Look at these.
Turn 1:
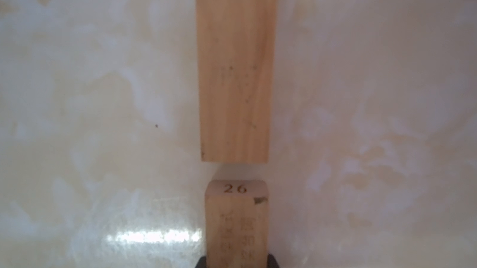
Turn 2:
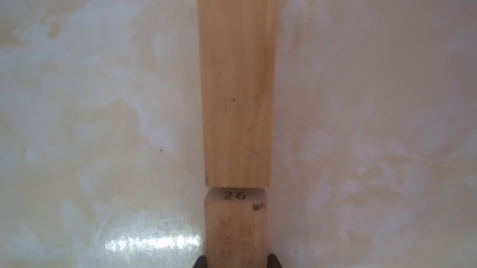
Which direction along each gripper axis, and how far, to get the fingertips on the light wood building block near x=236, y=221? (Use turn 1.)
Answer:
1 millimeter right, 33 millimeters up, 6 millimeters back
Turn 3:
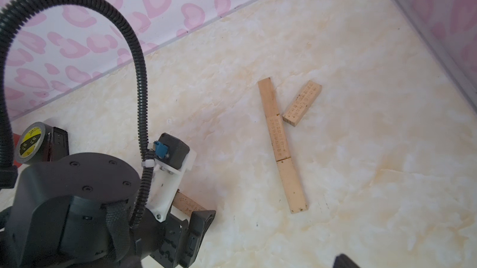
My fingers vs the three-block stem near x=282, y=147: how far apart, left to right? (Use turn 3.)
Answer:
76 millimeters right
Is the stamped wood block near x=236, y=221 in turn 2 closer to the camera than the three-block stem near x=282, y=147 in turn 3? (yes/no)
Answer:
yes
